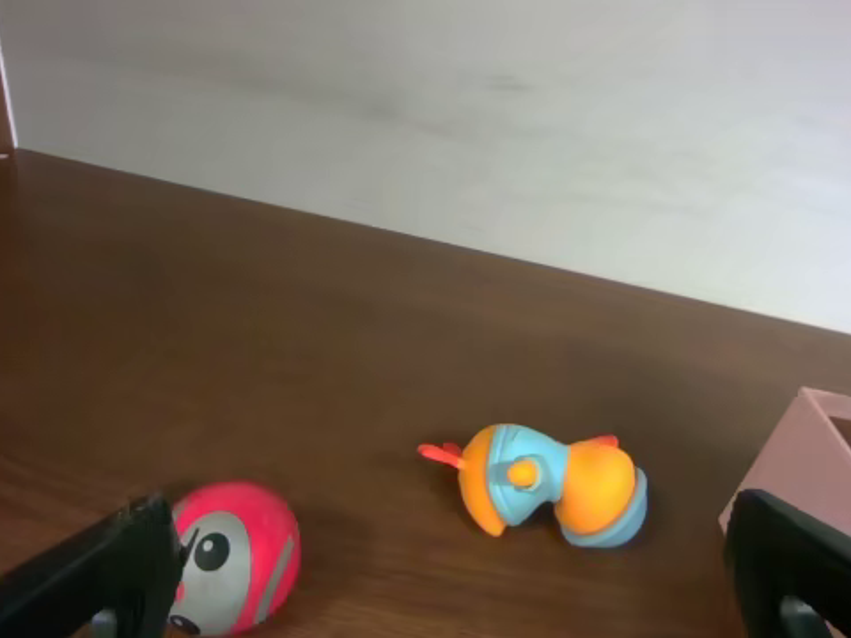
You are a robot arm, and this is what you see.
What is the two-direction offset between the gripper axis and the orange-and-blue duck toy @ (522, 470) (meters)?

It's 0.031 m to the right and 0.118 m down in the gripper's frame.

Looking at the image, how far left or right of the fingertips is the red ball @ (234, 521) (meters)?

Close to 0.084 m to the left.

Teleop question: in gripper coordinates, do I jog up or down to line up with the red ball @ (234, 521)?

For pointing at the red ball @ (234, 521), the required vertical shift in the gripper's frame is down.

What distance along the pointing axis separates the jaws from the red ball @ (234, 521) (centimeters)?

9.0 cm along the approach axis.

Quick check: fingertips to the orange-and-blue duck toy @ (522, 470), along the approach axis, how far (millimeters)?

About 150 mm.

